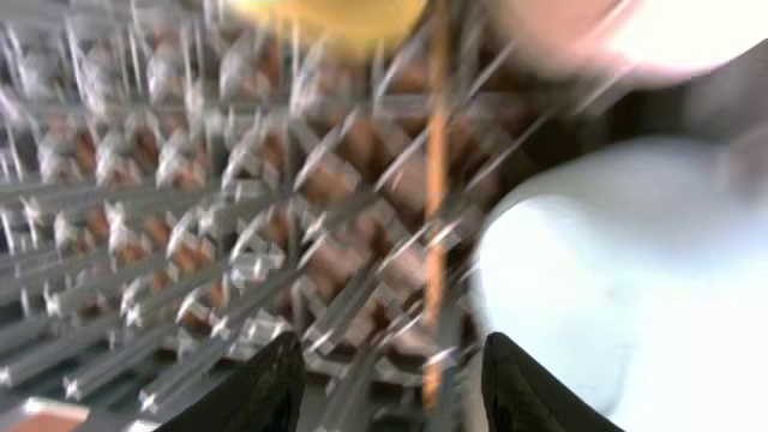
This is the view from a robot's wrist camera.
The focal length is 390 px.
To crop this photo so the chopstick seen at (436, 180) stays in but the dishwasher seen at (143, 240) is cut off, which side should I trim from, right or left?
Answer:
left
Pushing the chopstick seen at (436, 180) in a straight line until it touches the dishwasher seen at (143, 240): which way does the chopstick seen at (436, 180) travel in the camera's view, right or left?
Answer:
left
